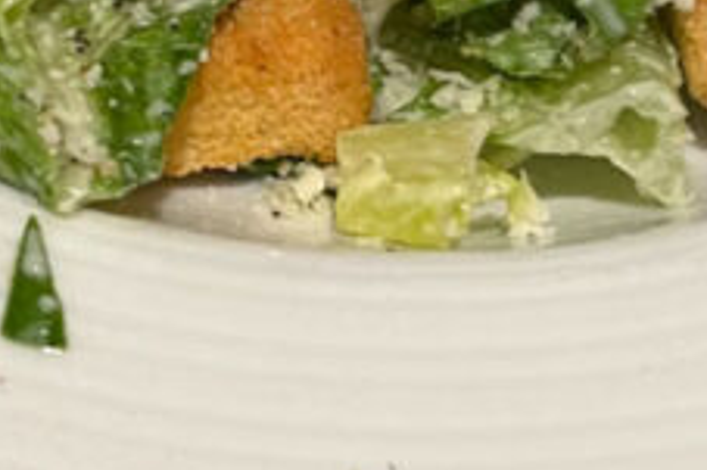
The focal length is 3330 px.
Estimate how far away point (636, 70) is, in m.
0.31
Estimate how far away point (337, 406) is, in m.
0.27
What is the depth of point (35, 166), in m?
0.29
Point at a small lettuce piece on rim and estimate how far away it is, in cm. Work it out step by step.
Location: (428, 188)
Edge pixels: (337, 175), (540, 203)
Apparent span = sqrt((540 - 337)**2 + (203 - 175)**2) = 205 px
True span ~ 1.8 cm
Depth = focal length * true span / apparent span = 3330 * 1.8 / 205 = 29.2 cm
